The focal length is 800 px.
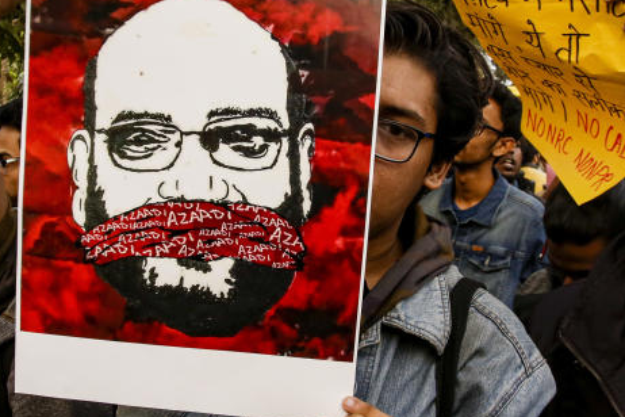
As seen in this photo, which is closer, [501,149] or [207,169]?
[207,169]

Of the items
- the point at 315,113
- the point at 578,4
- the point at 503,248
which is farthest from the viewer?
the point at 503,248

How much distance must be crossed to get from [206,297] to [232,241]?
9cm

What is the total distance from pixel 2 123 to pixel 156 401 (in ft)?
5.70

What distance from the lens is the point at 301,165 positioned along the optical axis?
123 cm

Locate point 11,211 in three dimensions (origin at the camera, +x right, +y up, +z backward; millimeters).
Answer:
(-547, -2, -1579)

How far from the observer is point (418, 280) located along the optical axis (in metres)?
1.40

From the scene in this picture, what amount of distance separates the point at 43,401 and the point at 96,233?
0.70 m

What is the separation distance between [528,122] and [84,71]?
1.19 m

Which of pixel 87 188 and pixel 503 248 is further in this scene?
pixel 503 248

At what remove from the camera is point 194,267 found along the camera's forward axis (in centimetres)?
127

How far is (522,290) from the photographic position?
136 inches

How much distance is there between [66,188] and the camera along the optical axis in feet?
4.24

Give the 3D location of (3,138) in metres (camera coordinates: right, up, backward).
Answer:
(-0.97, 0.23, -2.69)

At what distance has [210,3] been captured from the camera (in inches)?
48.2

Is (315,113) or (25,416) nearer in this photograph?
(315,113)

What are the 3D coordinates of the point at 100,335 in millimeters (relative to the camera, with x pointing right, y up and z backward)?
(-314, -188, -1292)

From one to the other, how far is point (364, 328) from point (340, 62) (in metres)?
0.47

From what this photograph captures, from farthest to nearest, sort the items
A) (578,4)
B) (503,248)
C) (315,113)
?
(503,248) > (578,4) > (315,113)

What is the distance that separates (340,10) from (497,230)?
3.07 metres

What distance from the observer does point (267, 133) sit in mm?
1235

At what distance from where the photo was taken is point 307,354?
4.03ft

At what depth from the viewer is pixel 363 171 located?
1.21 metres
